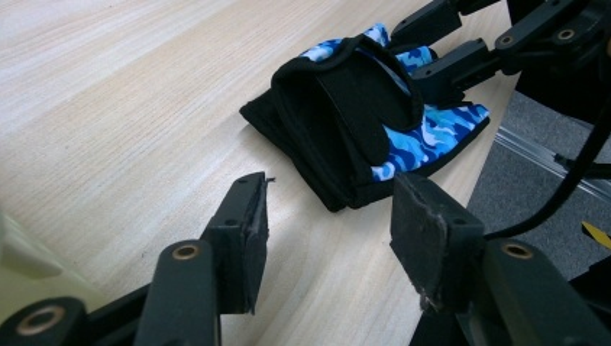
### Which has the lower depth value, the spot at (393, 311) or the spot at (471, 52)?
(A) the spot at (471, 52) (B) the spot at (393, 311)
B

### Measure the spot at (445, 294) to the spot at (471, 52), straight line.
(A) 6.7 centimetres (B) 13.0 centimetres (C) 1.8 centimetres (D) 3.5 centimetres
B

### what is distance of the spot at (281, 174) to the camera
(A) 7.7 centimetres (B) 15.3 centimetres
B

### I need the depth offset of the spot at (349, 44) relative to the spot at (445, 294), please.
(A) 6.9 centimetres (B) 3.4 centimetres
A

